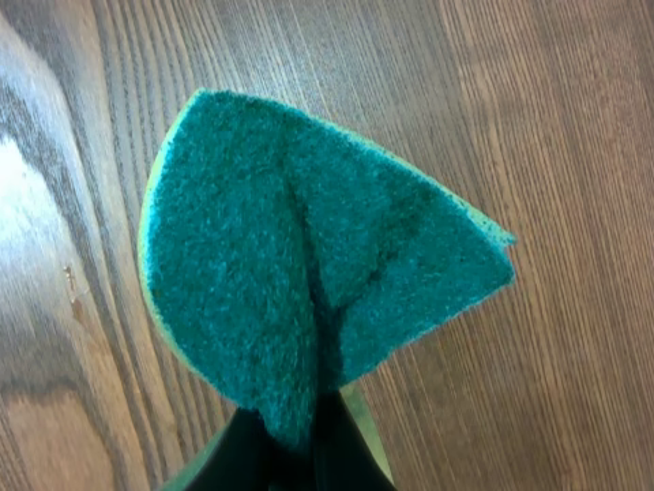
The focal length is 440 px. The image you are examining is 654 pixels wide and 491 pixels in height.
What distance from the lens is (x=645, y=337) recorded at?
26.1 centimetres

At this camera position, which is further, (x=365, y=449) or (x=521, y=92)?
(x=521, y=92)

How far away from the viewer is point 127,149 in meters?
0.214

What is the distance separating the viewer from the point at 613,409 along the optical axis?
0.260 metres

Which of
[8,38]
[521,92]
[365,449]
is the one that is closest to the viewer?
[365,449]

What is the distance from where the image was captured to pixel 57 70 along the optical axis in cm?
20.7

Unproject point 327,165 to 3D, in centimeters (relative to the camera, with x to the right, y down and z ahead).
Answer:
(0.0, -1.4, 7.6)

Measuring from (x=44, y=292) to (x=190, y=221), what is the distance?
0.609ft

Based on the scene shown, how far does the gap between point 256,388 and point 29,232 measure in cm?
19.3

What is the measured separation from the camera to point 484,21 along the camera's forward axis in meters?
0.239

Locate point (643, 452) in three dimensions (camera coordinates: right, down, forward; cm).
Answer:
(18.0, 11.8, 26.4)

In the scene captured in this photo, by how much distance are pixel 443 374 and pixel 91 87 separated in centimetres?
23.4

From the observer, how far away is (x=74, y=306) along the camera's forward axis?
0.213m

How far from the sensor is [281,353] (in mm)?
76

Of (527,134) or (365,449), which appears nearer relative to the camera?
(365,449)

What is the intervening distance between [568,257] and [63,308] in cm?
26.9

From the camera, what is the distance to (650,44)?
0.254 metres
